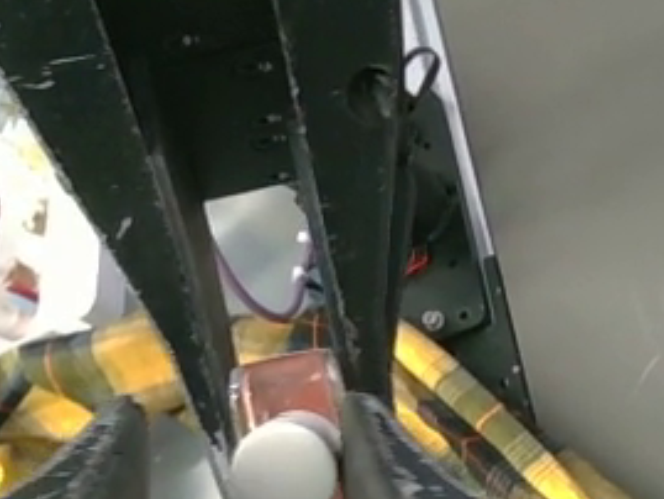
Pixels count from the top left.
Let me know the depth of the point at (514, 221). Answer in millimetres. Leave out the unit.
649
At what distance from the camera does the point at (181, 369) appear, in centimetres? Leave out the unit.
17.5
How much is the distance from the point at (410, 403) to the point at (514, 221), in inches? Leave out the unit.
6.0
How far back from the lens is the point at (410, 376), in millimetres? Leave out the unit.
567
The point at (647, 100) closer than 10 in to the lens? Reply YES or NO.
NO.
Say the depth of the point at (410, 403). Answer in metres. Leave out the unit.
0.575
